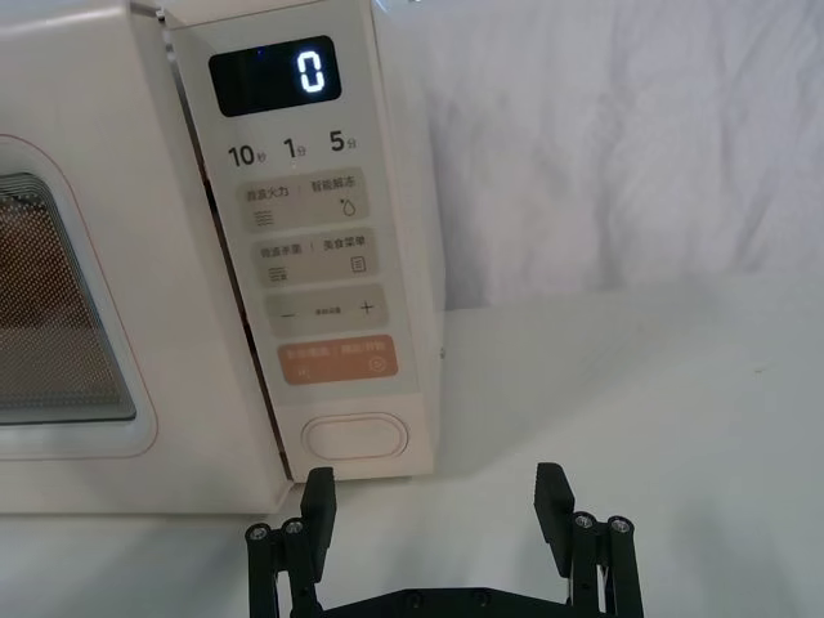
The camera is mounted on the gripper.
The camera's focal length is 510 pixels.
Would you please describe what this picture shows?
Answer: A black two-fingered gripper is in front of a pale microwave with a digital display and Chinese-labelled buttons, standing on a white surface with a white cloth behind it.
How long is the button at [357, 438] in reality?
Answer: 0.056 m
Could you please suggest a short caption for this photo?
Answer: Robot gripper facing a microwave
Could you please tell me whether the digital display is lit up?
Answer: Yes, the digital display is lit.
